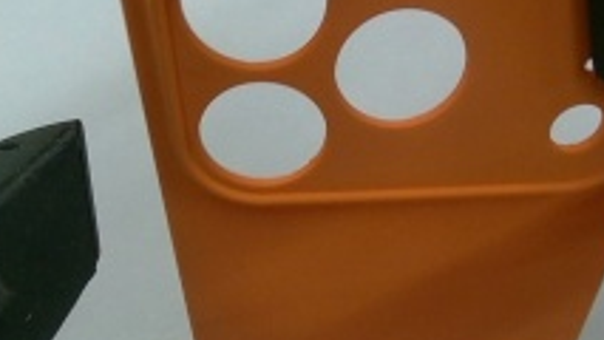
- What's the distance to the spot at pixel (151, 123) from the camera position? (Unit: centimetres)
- Maybe 7.2 cm.
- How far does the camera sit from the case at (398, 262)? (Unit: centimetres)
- 8.8 cm from the camera.
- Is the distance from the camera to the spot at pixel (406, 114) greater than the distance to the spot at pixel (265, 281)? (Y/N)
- Y
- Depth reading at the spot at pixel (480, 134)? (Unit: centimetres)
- Looks like 8.4 cm.
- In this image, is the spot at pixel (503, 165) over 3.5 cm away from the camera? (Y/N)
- Y
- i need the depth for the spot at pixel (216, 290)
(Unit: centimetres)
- Depth: 8.9 cm.
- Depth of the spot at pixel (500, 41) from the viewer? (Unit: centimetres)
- That's 7.5 cm.
